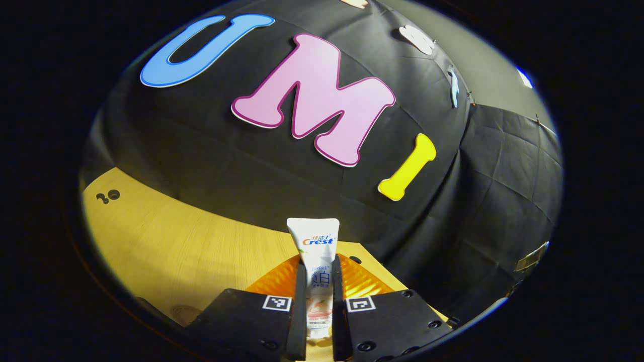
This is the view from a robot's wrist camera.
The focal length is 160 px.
How far does the toothpaste at (316, 251) lie from the point of view of this shot?
a: 205 mm
b: 66 mm
c: 362 mm
d: 116 mm
d

Who's closer to the camera, the spot at (447, 163) or the spot at (399, 289)?
a: the spot at (399, 289)
b: the spot at (447, 163)
a

For this image, determine the depth of the spot at (318, 233).
a: 185 mm
b: 71 mm
c: 115 mm
d: 44 mm
c

What's the range from the camera to the spot at (374, 217)?
a: 1375 mm
b: 675 mm
b

Quick one: depth of the spot at (380, 240)?
a: 1265 mm
b: 793 mm
b

